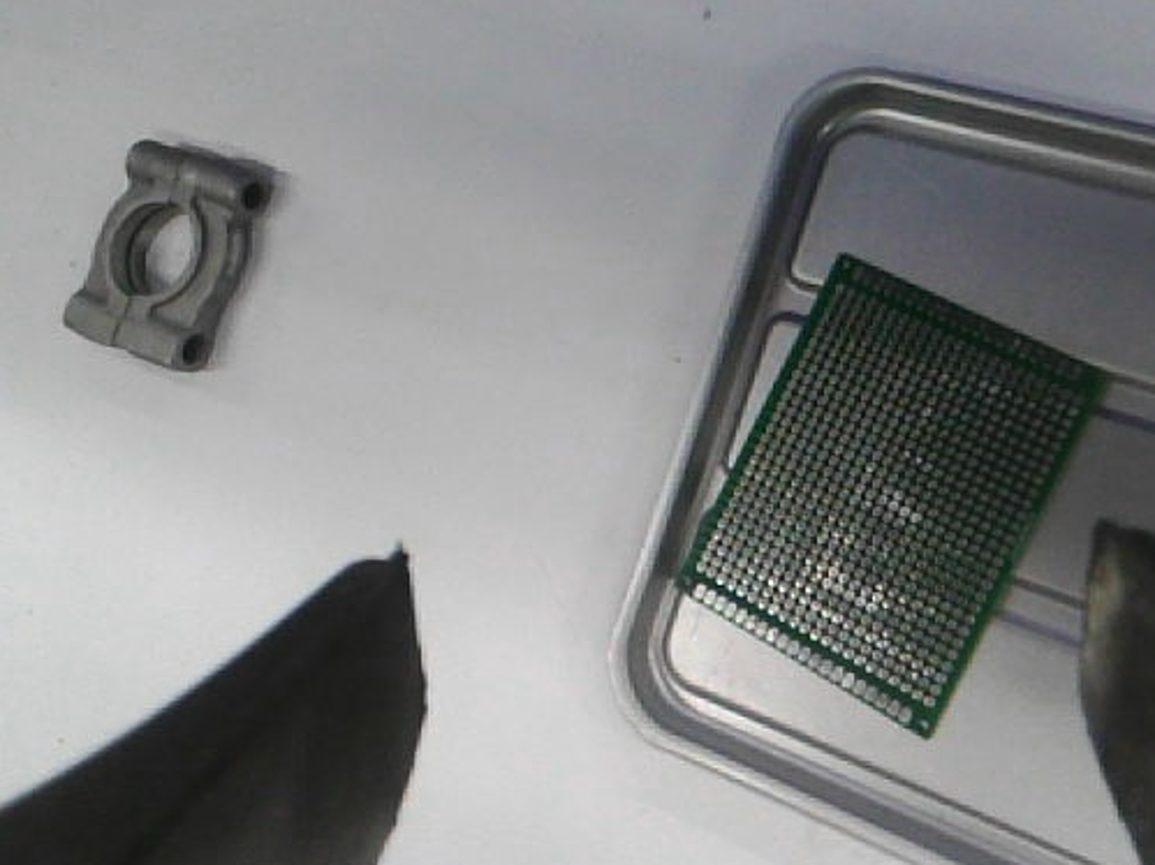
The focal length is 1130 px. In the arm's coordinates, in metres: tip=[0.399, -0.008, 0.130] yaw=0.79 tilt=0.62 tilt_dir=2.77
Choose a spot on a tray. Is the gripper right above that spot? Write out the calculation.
Tray: pixel (968, 126)
Where the gripper would land: (903, 590)
Offset right in the picture ≈ 0.019 m
Offset up in the picture ≈ 0.089 m
Picture right, in the arm's axes = (cos(yaw), sin(yaw)) = (cos(0.79), sin(0.79)) = (0.704, 0.710)
Picture up, in the arm's axes = (-sin(yaw), cos(yaw)) = (-0.710, 0.704)
Move = offset right · picture right + offset up · picture up = 0.019 · (0.704, 0.710) + 0.089 · (-0.710, 0.704) = (-0.050, 0.076) m
Goal = tip + move = (0.399, -0.008) + (-0.050, 0.076) = (0.349, 0.068) m
Length of the move = √((-0.050)² + 0.076²) = 0.091 m
Lined up (within 0.02 m)? 0.091 ≥ 0.02, so no
